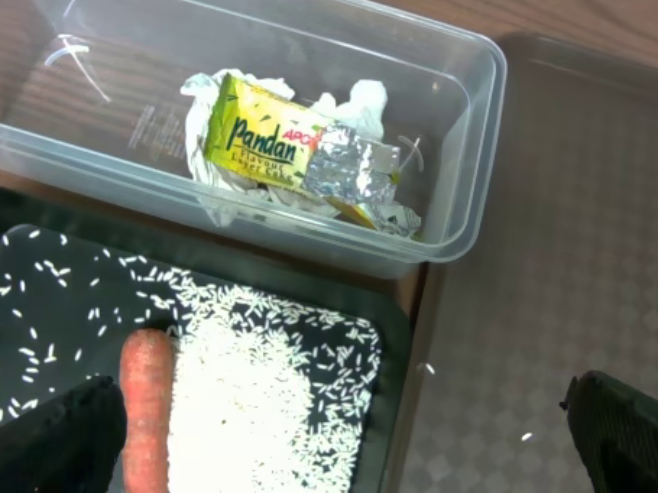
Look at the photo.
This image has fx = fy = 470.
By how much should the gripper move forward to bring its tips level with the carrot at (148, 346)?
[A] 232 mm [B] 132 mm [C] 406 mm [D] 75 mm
B

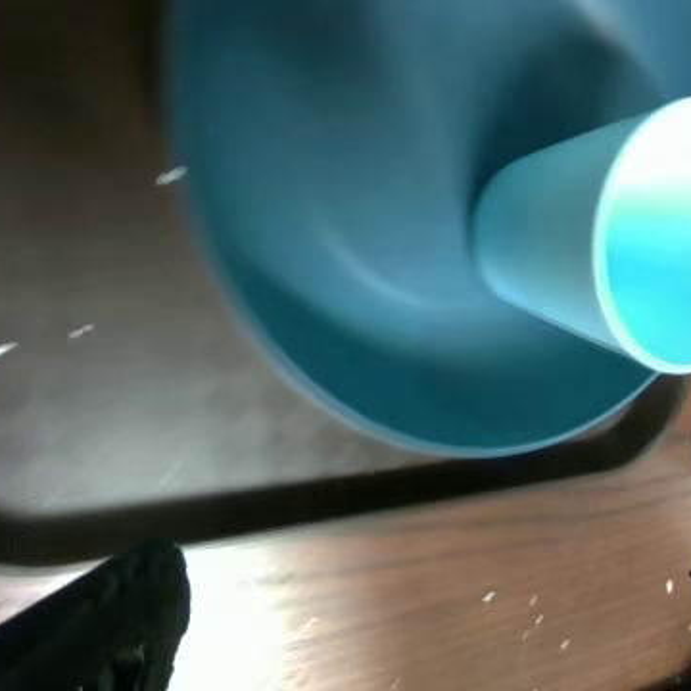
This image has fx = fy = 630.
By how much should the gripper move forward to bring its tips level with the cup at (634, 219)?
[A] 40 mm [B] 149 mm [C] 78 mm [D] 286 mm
B

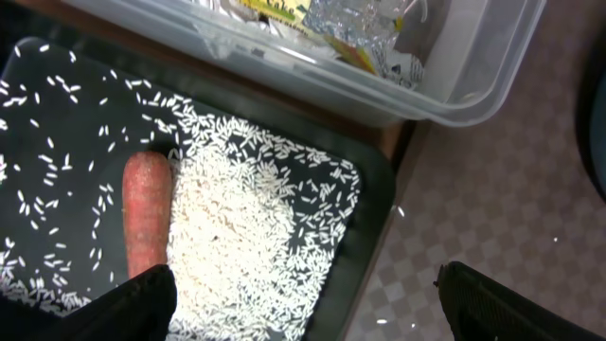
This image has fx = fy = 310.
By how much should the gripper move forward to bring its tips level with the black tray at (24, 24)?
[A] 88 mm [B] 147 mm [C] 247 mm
B

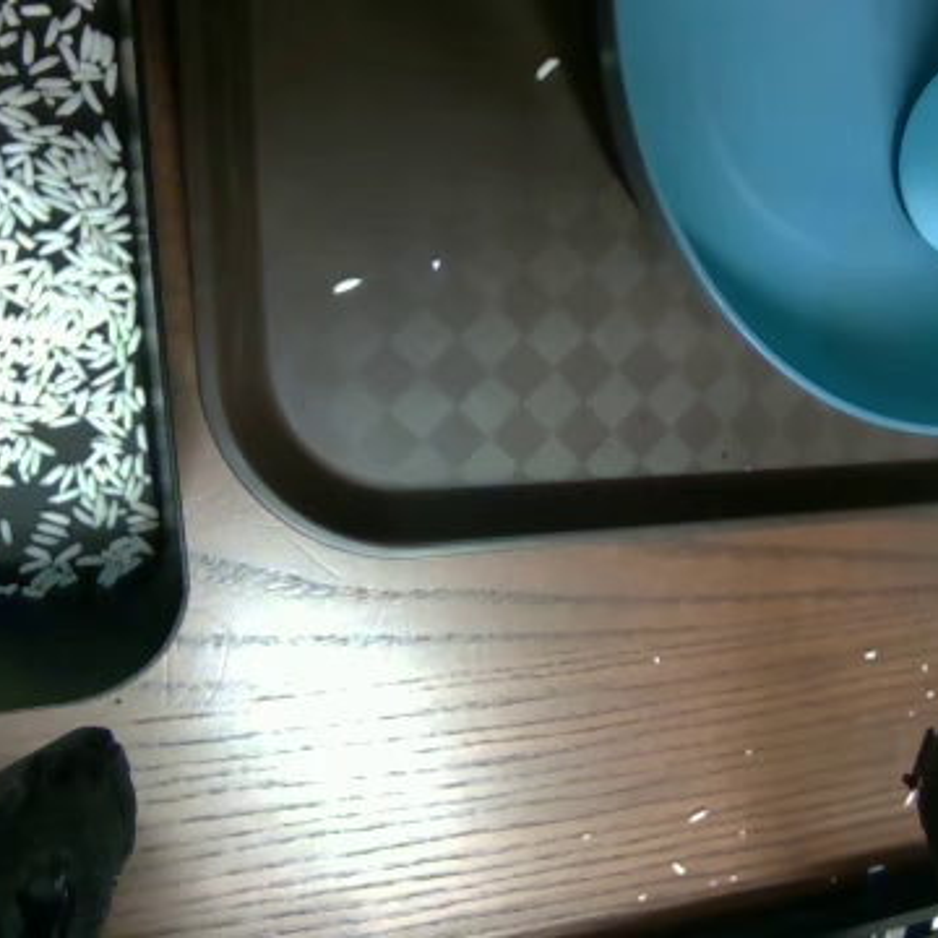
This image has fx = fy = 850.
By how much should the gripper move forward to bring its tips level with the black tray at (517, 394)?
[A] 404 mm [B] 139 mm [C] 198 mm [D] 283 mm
B

